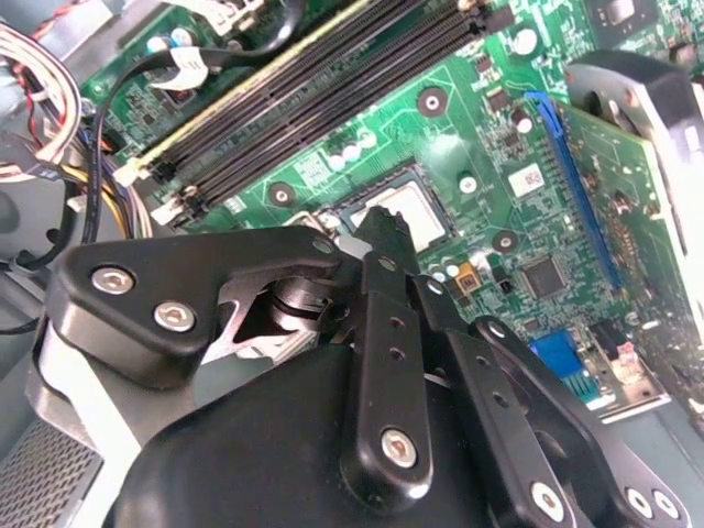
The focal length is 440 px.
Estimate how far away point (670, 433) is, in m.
0.196
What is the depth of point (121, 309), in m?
0.068
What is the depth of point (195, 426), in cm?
6.0
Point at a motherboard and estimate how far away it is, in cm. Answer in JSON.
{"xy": [431, 110], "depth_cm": 17.6}
